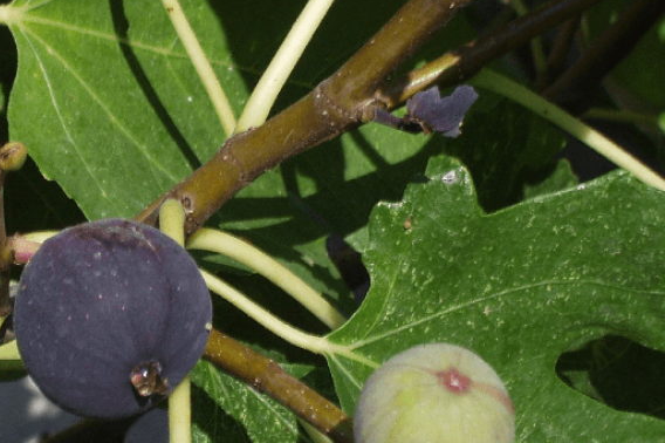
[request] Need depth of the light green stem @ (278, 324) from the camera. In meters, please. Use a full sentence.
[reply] The distance between the lens and the light green stem @ (278, 324) is 0.365 m.
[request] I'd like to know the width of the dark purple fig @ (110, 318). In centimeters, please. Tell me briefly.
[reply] The dark purple fig @ (110, 318) has a width of 4.3 cm.
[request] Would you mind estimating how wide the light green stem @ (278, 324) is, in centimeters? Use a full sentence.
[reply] The estimated width of the light green stem @ (278, 324) is 0.4 cm.
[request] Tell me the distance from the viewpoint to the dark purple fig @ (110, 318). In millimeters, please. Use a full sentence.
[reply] Looking through the camera, the dark purple fig @ (110, 318) is about 297 mm away.
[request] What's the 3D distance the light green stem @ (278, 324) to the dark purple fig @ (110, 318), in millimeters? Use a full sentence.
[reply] A straight line from the light green stem @ (278, 324) to the dark purple fig @ (110, 318) would be 79 mm long.
